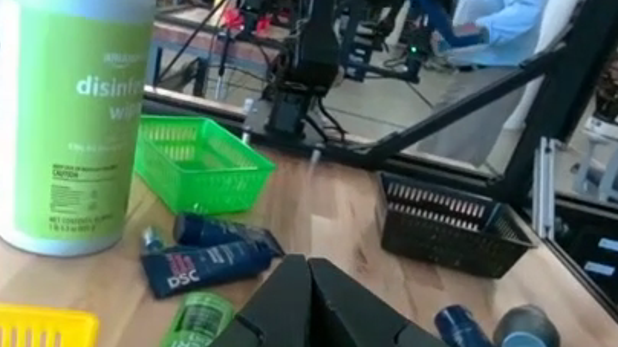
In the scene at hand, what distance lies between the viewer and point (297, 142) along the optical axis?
76.6cm

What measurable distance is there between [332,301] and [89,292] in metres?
0.321

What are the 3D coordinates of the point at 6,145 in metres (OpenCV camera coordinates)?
(-0.220, -0.020, 0.342)

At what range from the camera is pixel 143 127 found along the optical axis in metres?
0.574

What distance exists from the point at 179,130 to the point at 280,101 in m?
0.194

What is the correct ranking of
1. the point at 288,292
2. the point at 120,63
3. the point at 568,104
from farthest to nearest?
the point at 568,104 > the point at 120,63 > the point at 288,292

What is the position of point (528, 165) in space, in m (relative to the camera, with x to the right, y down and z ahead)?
(0.330, -0.010, 0.788)

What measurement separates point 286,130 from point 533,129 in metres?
0.365

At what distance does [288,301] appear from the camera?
80mm

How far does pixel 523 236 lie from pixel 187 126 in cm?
40.7

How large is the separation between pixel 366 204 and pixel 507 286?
193 millimetres

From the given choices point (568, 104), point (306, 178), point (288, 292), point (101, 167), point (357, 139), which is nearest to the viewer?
point (288, 292)

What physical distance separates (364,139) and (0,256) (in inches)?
24.02

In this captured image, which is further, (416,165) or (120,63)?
(416,165)

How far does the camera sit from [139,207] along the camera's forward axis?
486 millimetres

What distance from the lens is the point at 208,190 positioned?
49.2cm

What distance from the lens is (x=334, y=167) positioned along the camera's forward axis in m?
0.758

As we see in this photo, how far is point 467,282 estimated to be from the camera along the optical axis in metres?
0.523

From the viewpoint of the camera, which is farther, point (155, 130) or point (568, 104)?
point (568, 104)

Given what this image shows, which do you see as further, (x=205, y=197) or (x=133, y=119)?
(x=205, y=197)

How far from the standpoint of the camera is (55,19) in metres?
0.305

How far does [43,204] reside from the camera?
353mm

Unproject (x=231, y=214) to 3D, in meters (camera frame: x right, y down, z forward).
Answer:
(-0.084, 0.044, 0.525)
